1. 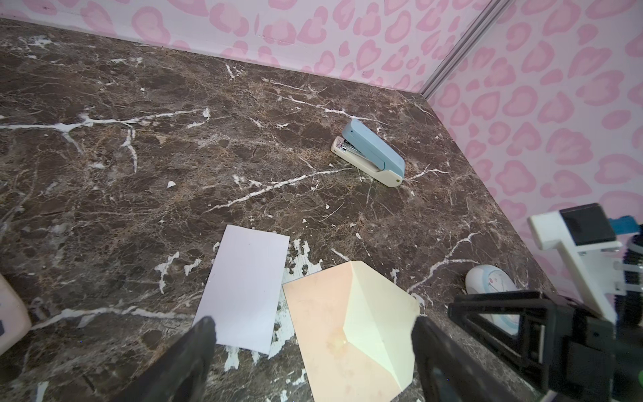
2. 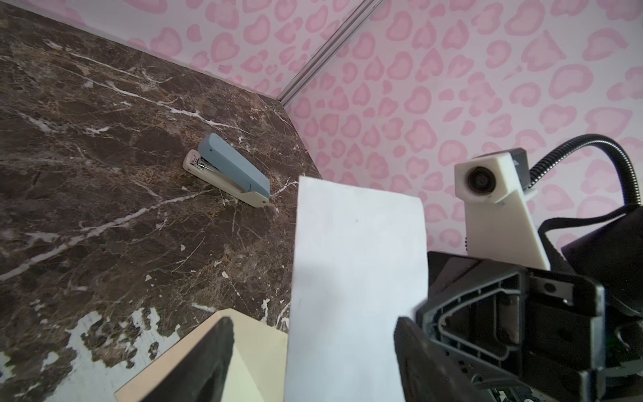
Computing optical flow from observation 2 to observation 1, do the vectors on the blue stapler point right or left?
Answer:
right
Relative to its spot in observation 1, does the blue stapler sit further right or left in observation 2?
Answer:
left
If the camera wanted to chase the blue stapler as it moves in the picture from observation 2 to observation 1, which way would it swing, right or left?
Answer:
right
